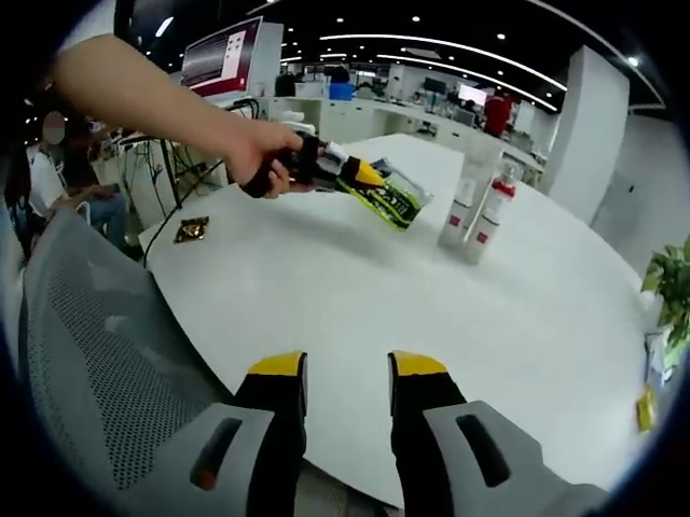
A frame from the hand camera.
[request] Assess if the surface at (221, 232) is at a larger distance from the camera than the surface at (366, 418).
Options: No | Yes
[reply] Yes
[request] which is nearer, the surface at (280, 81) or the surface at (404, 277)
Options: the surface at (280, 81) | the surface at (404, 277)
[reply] the surface at (404, 277)
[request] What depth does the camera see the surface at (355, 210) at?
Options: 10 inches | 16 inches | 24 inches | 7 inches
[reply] 16 inches
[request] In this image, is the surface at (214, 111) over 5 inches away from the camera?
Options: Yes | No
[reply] Yes
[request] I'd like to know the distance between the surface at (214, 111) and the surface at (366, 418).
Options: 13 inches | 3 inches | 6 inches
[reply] 13 inches
